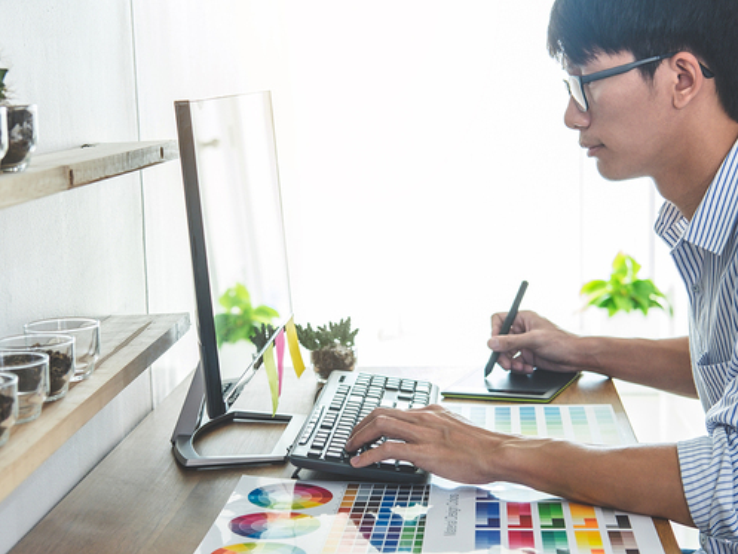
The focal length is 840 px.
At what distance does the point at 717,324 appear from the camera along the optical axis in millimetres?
1263

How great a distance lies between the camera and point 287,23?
280 cm

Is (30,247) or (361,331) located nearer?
(30,247)

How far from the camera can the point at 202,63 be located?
194 cm

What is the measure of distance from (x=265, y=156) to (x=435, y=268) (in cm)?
148

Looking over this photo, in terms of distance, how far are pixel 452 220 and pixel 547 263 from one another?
364 mm

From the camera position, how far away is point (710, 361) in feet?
4.28

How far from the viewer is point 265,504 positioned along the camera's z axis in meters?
1.08

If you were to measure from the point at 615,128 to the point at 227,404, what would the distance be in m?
0.71

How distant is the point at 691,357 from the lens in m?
1.53

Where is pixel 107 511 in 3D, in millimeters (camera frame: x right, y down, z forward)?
(-344, 309, 1096)

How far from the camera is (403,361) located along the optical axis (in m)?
2.98

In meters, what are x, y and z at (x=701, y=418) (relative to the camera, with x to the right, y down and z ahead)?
(1.13, 0.48, 2.86)

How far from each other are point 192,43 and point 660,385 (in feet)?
4.01

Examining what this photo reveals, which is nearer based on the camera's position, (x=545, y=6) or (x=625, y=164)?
(x=625, y=164)

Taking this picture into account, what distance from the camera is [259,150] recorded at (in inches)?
58.0

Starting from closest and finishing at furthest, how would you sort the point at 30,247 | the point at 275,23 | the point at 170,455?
1. the point at 30,247
2. the point at 170,455
3. the point at 275,23

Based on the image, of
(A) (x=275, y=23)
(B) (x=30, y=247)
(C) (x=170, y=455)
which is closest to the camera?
(B) (x=30, y=247)

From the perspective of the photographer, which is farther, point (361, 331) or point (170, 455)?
point (361, 331)

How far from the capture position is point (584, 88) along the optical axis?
4.19 ft

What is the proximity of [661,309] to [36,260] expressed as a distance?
2357 millimetres

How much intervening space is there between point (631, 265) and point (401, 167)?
0.87m

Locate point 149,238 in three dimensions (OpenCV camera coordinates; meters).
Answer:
(-0.41, -0.07, 1.58)
